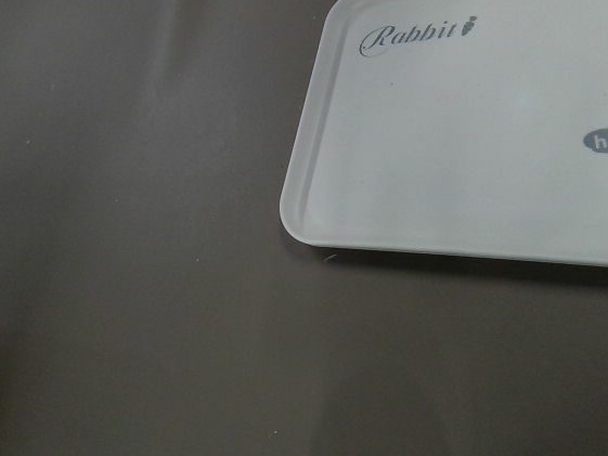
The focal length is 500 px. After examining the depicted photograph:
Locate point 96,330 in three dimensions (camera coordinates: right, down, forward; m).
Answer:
(-0.165, 0.082, 0.404)

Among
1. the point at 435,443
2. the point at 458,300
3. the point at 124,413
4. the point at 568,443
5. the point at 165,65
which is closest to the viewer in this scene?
the point at 568,443

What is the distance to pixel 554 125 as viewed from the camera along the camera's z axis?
300 mm

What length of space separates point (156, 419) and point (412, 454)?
180 millimetres

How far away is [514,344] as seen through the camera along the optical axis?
0.266m

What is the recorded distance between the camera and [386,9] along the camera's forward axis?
394mm

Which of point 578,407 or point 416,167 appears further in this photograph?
point 416,167

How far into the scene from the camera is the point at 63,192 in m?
0.489

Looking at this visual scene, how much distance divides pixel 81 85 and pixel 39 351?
28.5 cm

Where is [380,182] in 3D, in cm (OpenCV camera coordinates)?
(5.2, -3.1, 33.9)

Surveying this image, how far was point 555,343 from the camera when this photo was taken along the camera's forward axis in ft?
0.845

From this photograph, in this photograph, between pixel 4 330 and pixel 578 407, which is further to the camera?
pixel 4 330

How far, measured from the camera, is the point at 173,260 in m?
0.396

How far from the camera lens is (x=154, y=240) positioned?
16.26 inches

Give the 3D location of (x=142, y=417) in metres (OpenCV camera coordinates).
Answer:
(-0.113, 0.134, 0.355)

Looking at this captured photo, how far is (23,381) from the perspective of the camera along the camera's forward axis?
41.9 centimetres

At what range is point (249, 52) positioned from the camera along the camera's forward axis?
448 millimetres

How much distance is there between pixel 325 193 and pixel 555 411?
0.195 meters

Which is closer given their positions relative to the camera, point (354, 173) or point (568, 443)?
point (568, 443)

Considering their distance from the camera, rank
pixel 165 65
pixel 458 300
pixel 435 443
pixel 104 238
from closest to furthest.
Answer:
pixel 435 443
pixel 458 300
pixel 104 238
pixel 165 65

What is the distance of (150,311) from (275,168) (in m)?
0.146

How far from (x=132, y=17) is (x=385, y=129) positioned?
13.81 inches

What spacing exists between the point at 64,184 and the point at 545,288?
433mm
